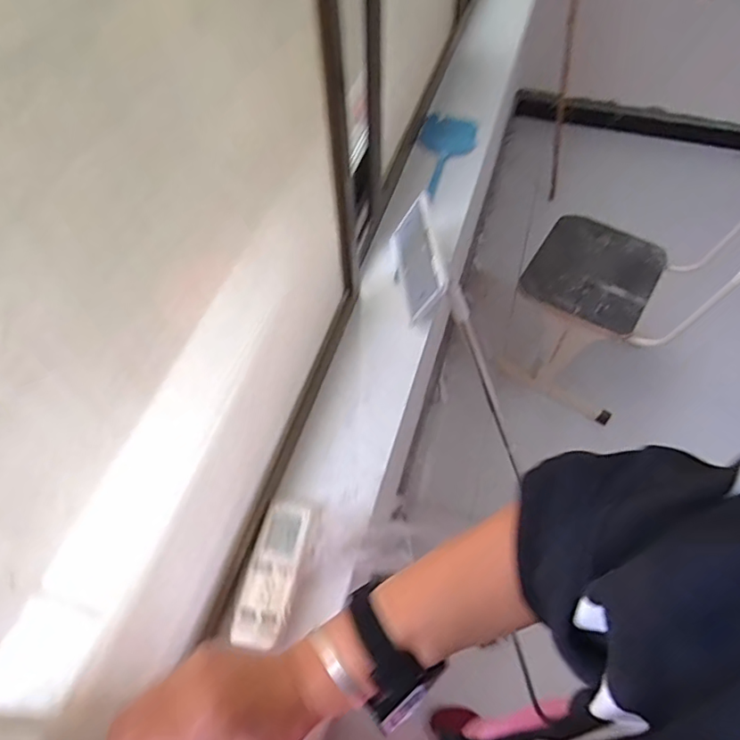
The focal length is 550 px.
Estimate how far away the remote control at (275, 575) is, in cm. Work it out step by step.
Edges: (287, 501), (250, 648)
True span parallel to the image plane ≈ 16.0 cm
Apparent span = √((287 - 250)² + (648 - 501)²) = 152 px
Depth = focal length × true span / apparent span = 550 × 16.0 / 152 = 57.9 cm
